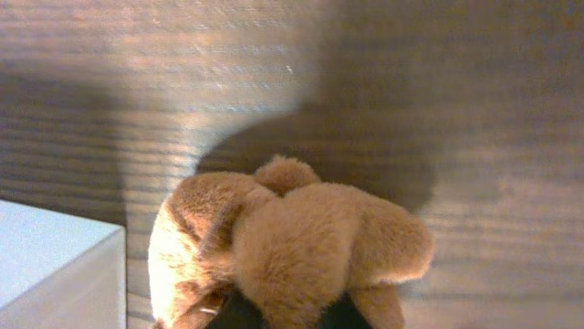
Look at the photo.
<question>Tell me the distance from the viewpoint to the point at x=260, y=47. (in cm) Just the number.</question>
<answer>11.9</answer>
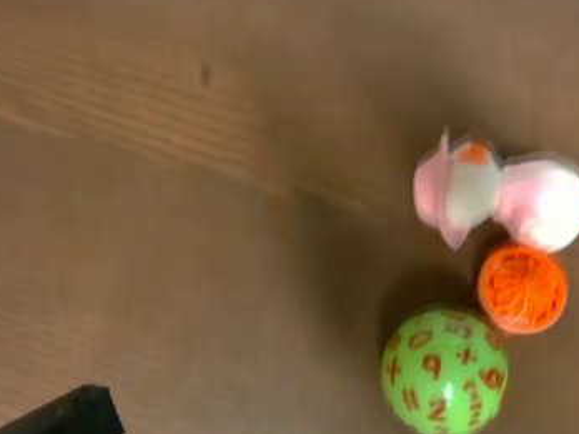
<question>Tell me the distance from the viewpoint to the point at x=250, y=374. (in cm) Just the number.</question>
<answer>31.7</answer>
